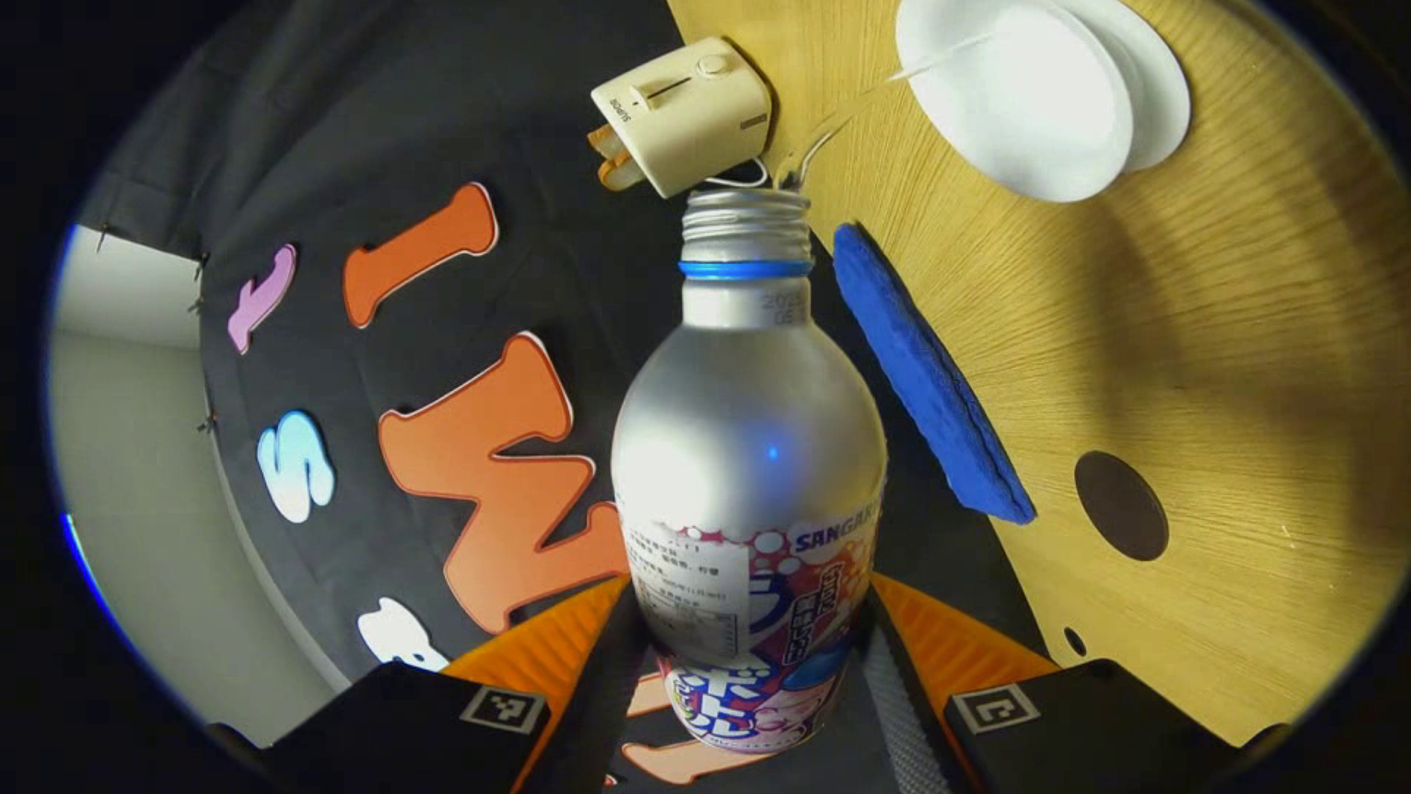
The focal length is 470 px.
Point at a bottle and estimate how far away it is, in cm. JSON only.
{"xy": [751, 432], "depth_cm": 8.5}
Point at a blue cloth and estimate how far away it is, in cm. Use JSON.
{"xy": [914, 359], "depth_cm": 41.2}
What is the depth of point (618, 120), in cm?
36.6
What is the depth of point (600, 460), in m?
0.541
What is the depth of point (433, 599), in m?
0.525
